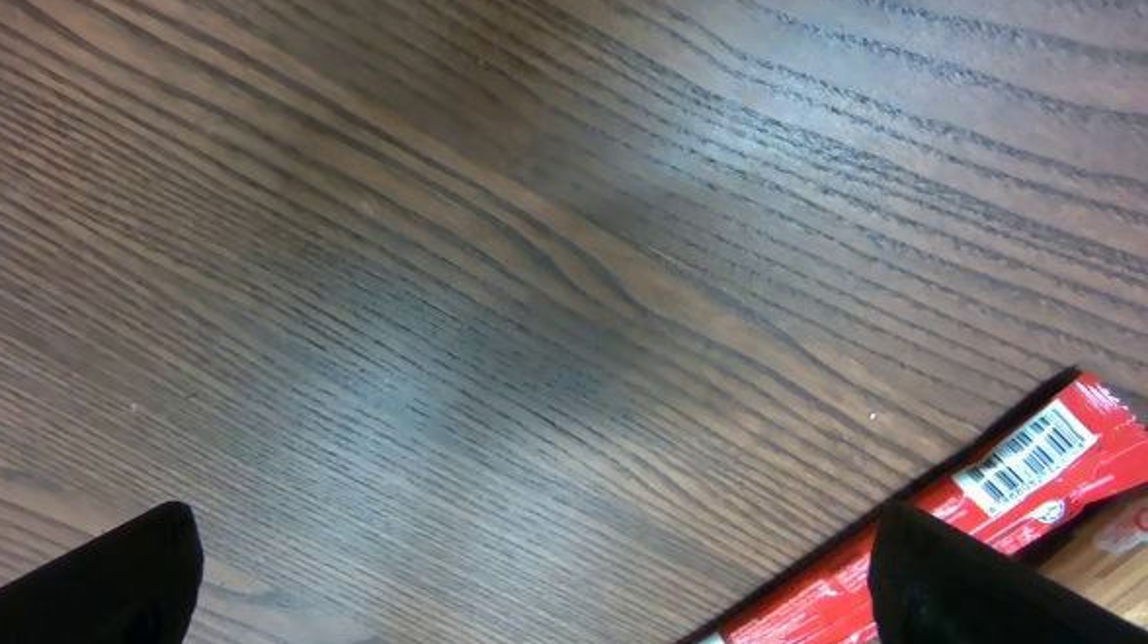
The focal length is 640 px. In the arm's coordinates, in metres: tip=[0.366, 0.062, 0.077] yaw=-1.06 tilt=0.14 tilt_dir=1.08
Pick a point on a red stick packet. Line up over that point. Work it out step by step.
Red stick packet: at (1066, 459)
Where the gripper would land: (546, 336)
Offset right in the image ≈ 0.140 m
Offset up in the image ≈ -0.028 m
Image right, in the arm's axes = (cos(yaw), sin(yaw)) = (cos(-1.06), sin(-1.06)) = (0.489, -0.872)
Image up, in the arm's axes = (-sin(yaw), cos(yaw)) = (0.872, 0.489)
Move = offset right · image right + offset up · image up = 0.140 · (0.489, -0.872) + (-0.028) · (0.872, 0.489) = (0.044, -0.136) m
Goal = tip + move = (0.366, 0.062) + (0.044, -0.136) = (0.410, -0.074) m
Distance to move = √(0.044² + (-0.136)²) = 0.143 m
Lined up to begin with (within 0.02 m)? 0.143 ≥ 0.02, so no
